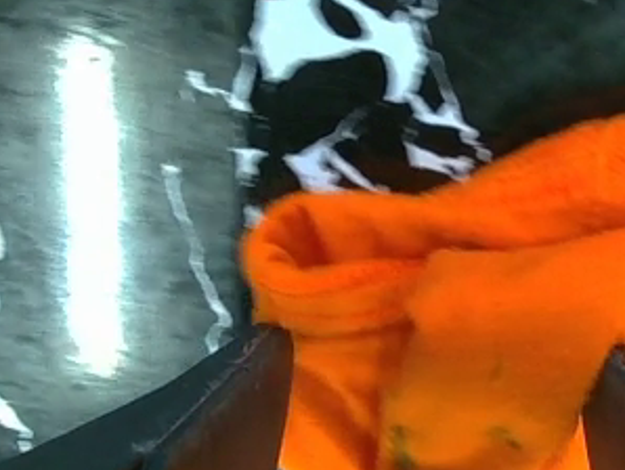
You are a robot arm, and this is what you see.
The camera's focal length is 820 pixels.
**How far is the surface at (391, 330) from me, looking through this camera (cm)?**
14.0 centimetres

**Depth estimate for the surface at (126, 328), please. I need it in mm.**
157 millimetres

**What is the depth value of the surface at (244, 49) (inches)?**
5.4 inches

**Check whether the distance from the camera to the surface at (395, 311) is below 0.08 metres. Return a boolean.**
False

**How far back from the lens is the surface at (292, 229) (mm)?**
142 millimetres

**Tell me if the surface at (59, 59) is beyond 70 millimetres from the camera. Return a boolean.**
True

